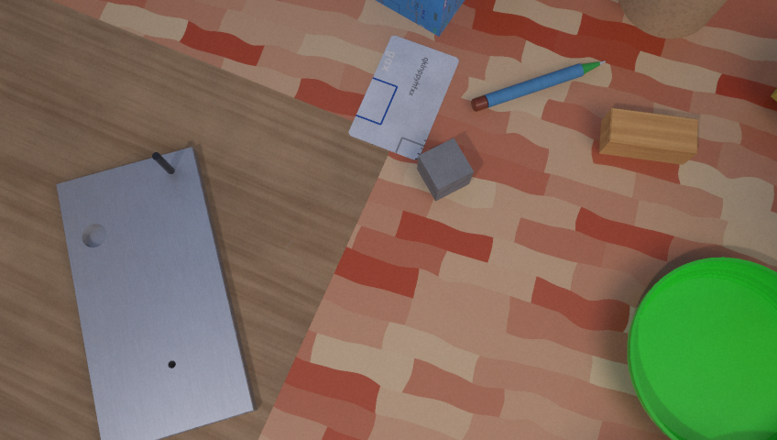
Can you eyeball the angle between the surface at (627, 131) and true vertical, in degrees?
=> About 90 degrees.
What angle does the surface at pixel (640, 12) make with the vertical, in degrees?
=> About 1 degree.
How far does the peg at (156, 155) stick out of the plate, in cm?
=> About 2.9 cm.
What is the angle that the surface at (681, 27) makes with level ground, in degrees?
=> About 89 degrees.
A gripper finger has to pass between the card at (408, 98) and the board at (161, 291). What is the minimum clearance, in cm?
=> About 10.8 cm.
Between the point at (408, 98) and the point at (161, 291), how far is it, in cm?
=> About 21.6 cm.
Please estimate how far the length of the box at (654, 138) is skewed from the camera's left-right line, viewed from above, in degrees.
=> About 9 degrees.
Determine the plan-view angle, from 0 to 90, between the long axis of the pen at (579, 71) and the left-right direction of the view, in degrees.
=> About 20 degrees.
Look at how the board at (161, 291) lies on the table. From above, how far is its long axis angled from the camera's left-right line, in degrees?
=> About 74 degrees.
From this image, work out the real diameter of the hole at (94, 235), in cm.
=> About 1.6 cm.
